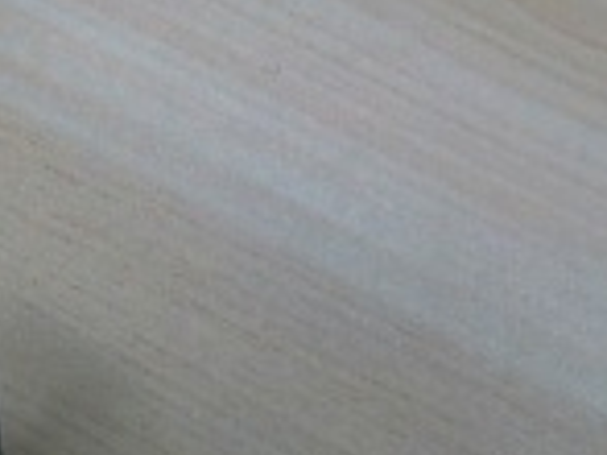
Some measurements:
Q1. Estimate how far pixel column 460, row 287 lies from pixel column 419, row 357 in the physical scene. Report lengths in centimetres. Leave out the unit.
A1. 1

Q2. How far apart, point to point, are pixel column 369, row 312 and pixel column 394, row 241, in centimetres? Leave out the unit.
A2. 1

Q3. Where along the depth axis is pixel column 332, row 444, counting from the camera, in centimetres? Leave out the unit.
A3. 10

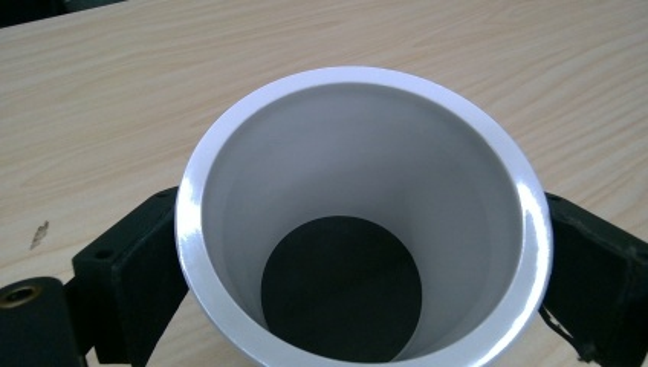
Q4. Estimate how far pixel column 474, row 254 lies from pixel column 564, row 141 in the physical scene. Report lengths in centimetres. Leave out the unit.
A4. 17

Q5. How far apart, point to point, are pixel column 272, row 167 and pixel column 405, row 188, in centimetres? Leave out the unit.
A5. 4

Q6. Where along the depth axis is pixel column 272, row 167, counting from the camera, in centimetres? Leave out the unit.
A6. 10

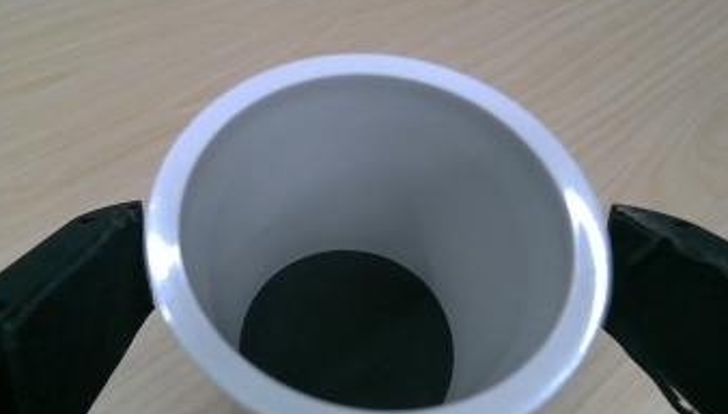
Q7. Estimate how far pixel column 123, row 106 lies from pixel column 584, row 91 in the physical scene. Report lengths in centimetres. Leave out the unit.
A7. 24

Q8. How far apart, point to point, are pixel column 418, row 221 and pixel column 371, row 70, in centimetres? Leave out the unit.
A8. 5

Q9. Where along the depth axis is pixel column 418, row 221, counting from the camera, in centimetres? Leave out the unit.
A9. 14

